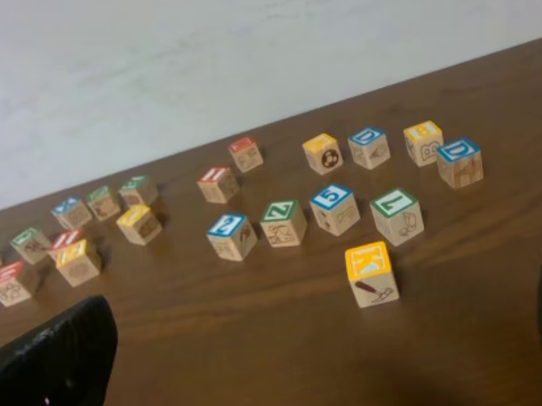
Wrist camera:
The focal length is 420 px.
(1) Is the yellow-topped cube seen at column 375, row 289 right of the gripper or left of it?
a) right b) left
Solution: a
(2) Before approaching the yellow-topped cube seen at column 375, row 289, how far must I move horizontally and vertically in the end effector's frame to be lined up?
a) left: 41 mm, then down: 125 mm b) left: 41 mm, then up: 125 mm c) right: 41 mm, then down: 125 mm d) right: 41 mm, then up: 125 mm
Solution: c
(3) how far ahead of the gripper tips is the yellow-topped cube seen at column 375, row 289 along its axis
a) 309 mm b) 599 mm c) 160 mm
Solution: c
